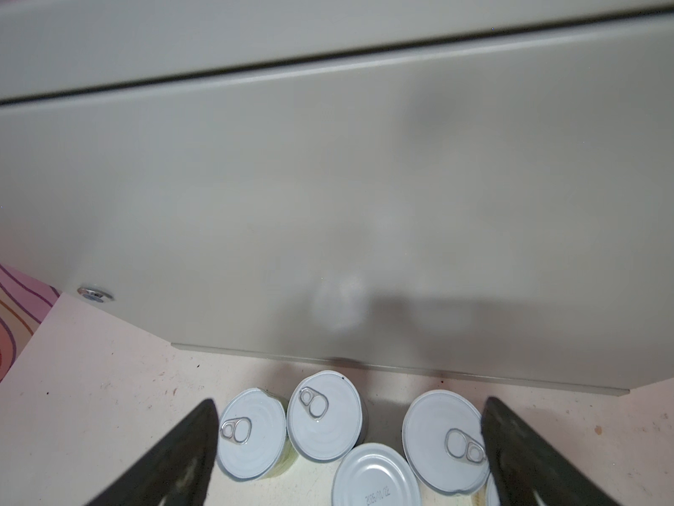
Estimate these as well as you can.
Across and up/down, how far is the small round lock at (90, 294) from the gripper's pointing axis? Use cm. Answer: 22.4 cm left, 5.7 cm down.
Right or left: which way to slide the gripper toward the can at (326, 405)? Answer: Left.
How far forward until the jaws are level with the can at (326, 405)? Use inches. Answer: 4.9 in.
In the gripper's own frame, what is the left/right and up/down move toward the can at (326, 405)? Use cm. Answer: 1.6 cm left, 16.5 cm down.
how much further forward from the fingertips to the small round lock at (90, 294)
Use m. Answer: 0.150 m.
